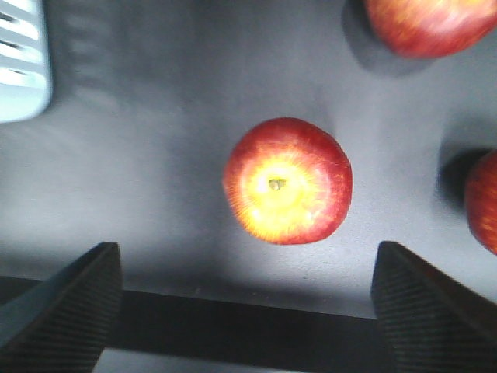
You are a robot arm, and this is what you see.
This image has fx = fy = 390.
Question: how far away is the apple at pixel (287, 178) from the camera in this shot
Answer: Depth: 0.201 m.

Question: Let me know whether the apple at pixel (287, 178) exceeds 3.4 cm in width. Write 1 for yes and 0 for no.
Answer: 1

